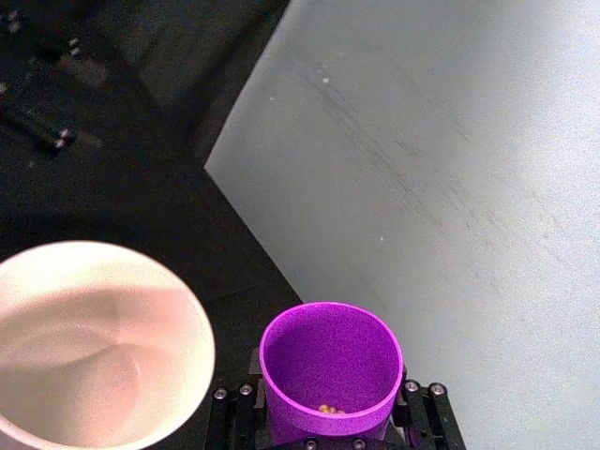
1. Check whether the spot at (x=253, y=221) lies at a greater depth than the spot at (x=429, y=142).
yes
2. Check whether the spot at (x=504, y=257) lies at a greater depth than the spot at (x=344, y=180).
no
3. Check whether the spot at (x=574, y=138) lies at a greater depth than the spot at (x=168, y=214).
yes
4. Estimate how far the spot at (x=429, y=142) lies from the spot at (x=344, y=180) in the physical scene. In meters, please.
0.183 m
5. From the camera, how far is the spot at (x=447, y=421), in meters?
0.125 m
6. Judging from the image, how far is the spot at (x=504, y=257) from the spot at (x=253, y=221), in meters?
0.544 m
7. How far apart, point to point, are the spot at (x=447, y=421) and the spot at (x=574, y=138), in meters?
0.606 m
